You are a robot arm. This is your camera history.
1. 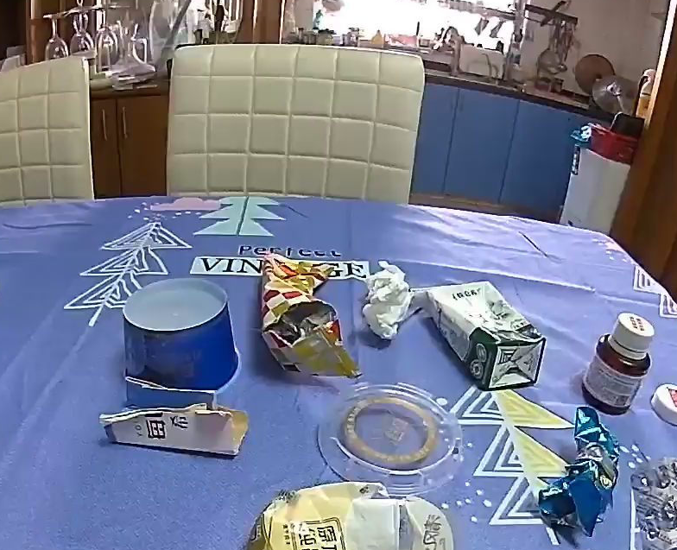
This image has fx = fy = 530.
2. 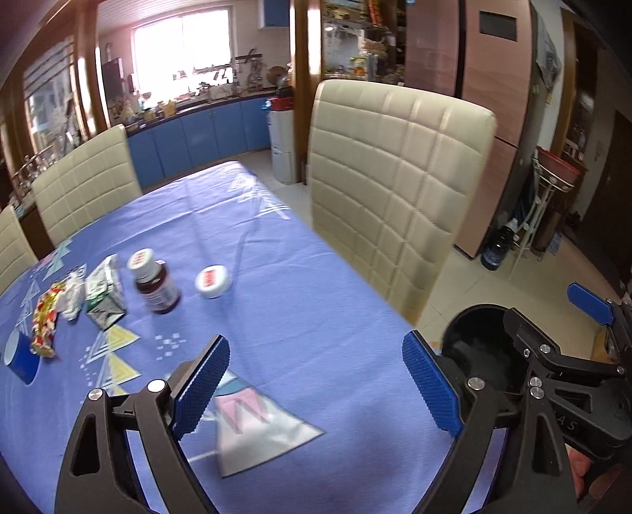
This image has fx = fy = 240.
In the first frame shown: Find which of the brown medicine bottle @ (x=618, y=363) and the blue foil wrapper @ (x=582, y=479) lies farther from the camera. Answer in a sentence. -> Between the brown medicine bottle @ (x=618, y=363) and the blue foil wrapper @ (x=582, y=479), the one lying at greater depth is the brown medicine bottle.
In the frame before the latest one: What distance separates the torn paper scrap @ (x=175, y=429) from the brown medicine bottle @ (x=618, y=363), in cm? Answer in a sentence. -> From the torn paper scrap @ (x=175, y=429) to the brown medicine bottle @ (x=618, y=363) it is 30.5 centimeters.
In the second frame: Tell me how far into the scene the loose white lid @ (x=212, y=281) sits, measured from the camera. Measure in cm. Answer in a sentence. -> The loose white lid @ (x=212, y=281) lies at roughly 25.5 centimeters from the camera.
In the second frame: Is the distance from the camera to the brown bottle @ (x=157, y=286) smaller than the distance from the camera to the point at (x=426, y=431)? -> No
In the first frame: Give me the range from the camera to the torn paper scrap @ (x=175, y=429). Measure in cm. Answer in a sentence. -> Seen from the camera, the torn paper scrap @ (x=175, y=429) lies at a depth of 28.7 centimeters.
